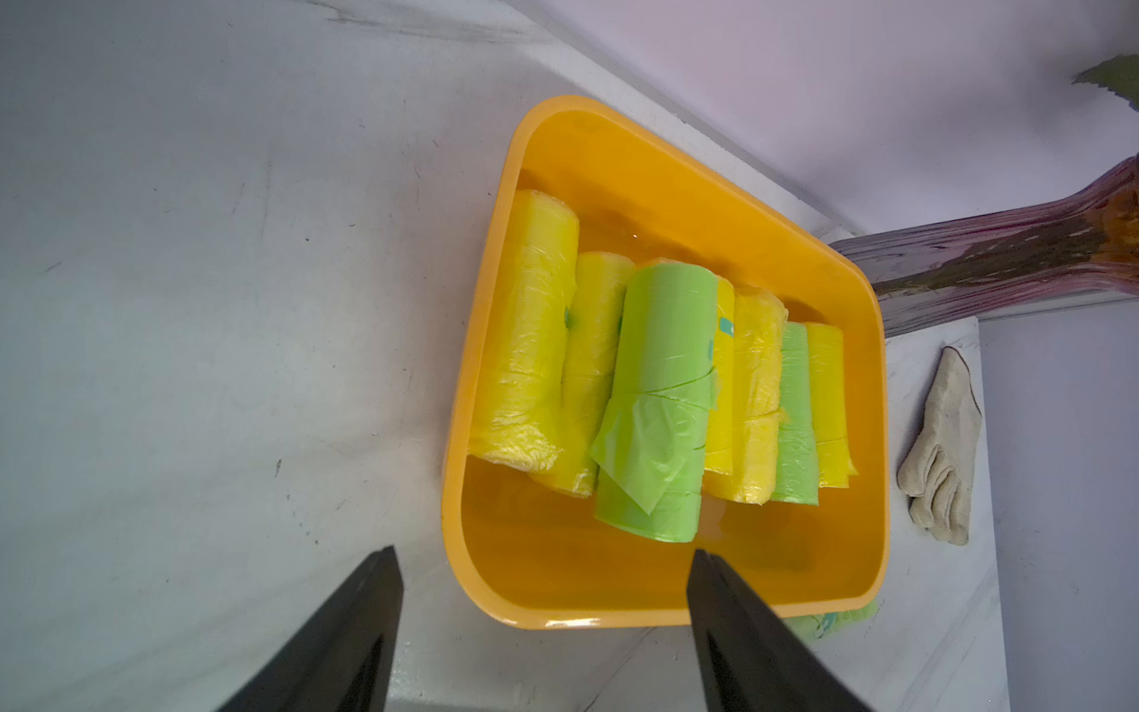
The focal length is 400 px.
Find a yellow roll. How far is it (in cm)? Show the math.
Pixel: (516, 438)
Edge pixels: (513, 467), (539, 192)
Size in the image = √((539 − 513)² + (467 − 192)²) = 276 px
True size ≈ 13.3 cm
Depth = focal length × true size / size in the image = 400 × 13.3 / 276 = 19.3 cm
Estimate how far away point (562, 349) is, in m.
0.217
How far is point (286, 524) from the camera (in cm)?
18.8
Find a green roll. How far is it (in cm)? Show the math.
Pixel: (797, 466)
Edge pixels: (794, 503), (806, 331)
Size in the image = √((806 − 794)² + (503 − 331)²) = 172 px
True size ≈ 12.7 cm
Depth = focal length × true size / size in the image = 400 × 12.7 / 172 = 29.5 cm
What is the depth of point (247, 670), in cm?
17.5
